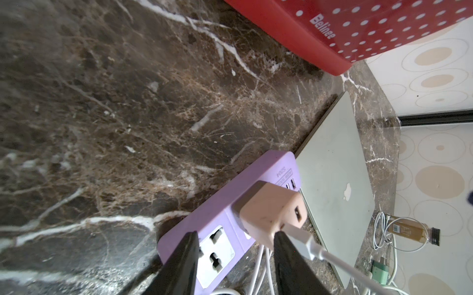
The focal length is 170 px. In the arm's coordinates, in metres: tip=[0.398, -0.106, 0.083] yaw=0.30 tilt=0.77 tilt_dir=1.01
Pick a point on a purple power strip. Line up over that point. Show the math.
Purple power strip: at (224, 194)
Going straight down, the gripper lands at: (191, 208)
Gap right in the image ≈ 0.028 m
Gap up in the image ≈ 0.009 m
Image right, in the arm's axes = (cos(yaw), sin(yaw)) = (cos(0.30), sin(0.30)) = (0.955, 0.296)
Image up, in the arm's axes = (-sin(yaw), cos(yaw)) = (-0.296, 0.955)
Move = gap right · image right + gap up · image up = 0.028 · (0.955, 0.296) + 0.009 · (-0.296, 0.955) = (0.024, 0.017) m
Target = tip + move = (0.398, -0.106) + (0.024, 0.017) = (0.422, -0.089) m
Length of the move = √(0.024² + 0.017²) = 0.029 m
Lined up before moving (within 0.02 m)? 0.029 ≥ 0.02, so no
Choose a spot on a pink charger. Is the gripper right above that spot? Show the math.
Pink charger: at (269, 212)
Going straight down, the gripper lands at: (191, 208)
Gap right in the image ≈ 0.034 m
Gap up in the image ≈ 0.006 m, after correcting for the viewing angle (in raw pixels, the point is below the landing spot)
Image right, in the arm's axes = (cos(yaw), sin(yaw)) = (cos(0.30), sin(0.30)) = (0.955, 0.296)
Image up, in the arm's axes = (-sin(yaw), cos(yaw)) = (-0.296, 0.955)
Move = gap right · image right + gap up · image up = 0.034 · (0.955, 0.296) + 0.006 · (-0.296, 0.955) = (0.031, 0.016) m
Target = tip + move = (0.398, -0.106) + (0.031, 0.016) = (0.429, -0.090) m
Length of the move = √(0.031² + 0.016²) = 0.035 m
Lined up (within 0.02 m)? 0.035 ≥ 0.02, so no
